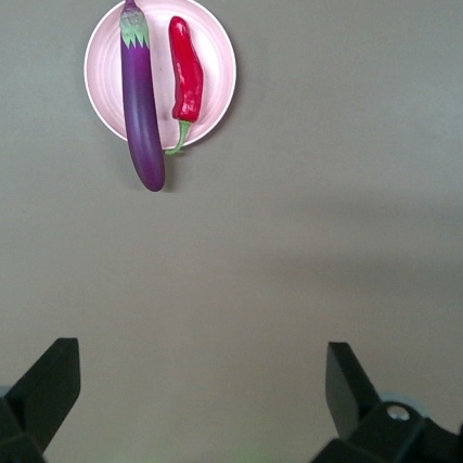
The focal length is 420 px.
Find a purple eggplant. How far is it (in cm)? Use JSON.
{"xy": [136, 66], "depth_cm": 51.3}
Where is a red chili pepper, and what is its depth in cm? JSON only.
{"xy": [187, 64], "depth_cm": 53.5}
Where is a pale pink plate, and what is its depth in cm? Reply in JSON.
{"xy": [159, 7], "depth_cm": 54.4}
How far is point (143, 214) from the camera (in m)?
0.60
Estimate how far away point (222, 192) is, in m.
0.59
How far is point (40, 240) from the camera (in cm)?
60.8
